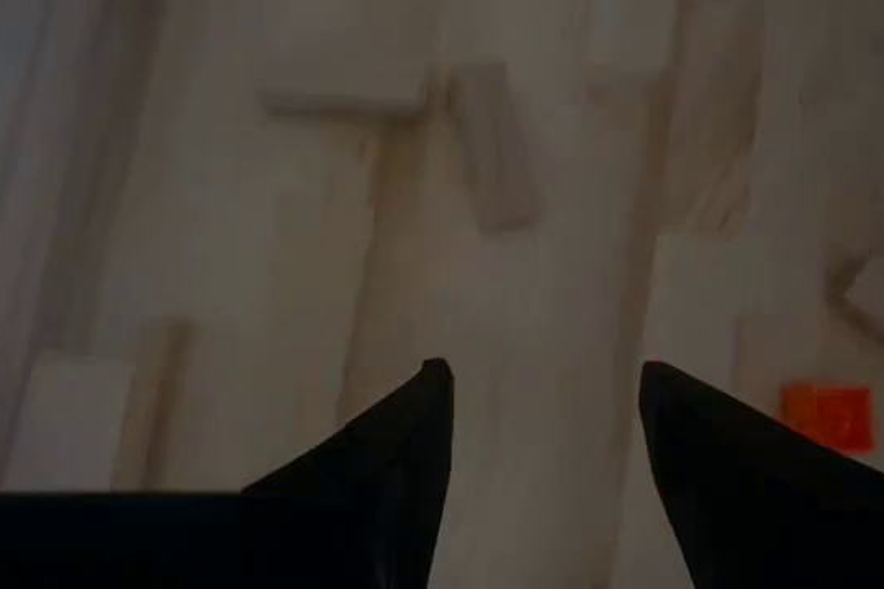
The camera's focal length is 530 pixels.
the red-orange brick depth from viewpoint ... 25 centimeters
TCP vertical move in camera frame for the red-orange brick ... down
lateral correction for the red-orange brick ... right
